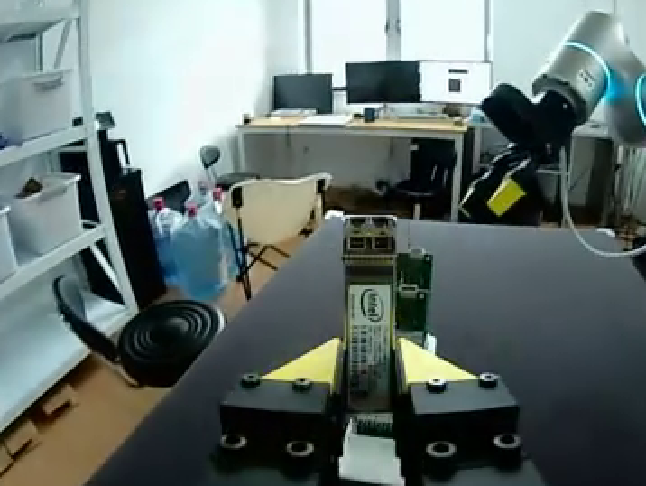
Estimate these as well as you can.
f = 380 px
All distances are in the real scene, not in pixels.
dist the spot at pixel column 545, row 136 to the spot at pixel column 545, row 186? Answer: 104.3 in
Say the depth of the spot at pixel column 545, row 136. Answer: 15.0 in
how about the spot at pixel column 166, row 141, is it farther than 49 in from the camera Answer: yes
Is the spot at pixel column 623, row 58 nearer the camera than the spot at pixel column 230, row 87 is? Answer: yes
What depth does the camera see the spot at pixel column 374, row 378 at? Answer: 4.7 in
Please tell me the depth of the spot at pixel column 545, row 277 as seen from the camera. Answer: 23.2 in
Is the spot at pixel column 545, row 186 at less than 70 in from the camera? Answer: no
